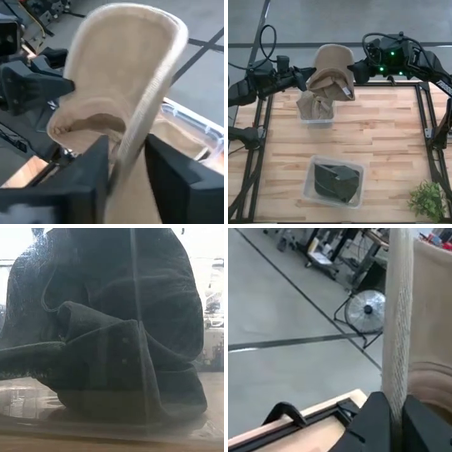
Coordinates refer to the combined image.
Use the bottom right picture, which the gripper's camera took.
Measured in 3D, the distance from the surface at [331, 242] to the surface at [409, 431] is 4.3 metres.
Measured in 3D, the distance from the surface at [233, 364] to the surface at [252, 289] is 1.2 metres.
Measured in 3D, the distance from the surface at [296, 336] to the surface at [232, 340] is 0.6 metres.
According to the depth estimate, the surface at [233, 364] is 2.0 metres from the camera.
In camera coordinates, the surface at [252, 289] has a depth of 3.0 metres.
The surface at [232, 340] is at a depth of 2.2 metres.
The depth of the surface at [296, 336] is 2.7 metres.
